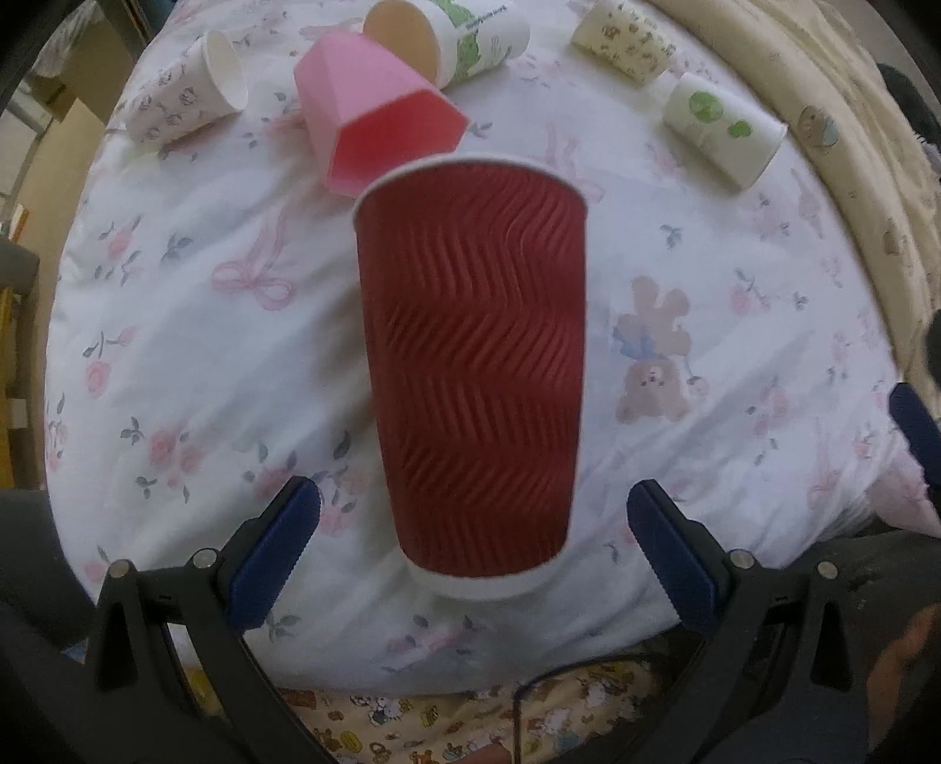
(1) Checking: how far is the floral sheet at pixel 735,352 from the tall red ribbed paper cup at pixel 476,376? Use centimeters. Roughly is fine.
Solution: 18 cm
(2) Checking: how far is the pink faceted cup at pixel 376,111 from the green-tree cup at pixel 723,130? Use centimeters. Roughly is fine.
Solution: 22 cm
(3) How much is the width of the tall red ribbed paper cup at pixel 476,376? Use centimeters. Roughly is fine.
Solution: 7 cm
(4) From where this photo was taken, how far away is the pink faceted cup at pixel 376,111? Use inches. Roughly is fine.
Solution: 4 in
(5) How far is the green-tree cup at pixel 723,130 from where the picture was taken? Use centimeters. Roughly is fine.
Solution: 15 cm
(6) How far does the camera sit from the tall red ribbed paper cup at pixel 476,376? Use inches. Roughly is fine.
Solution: 4 in
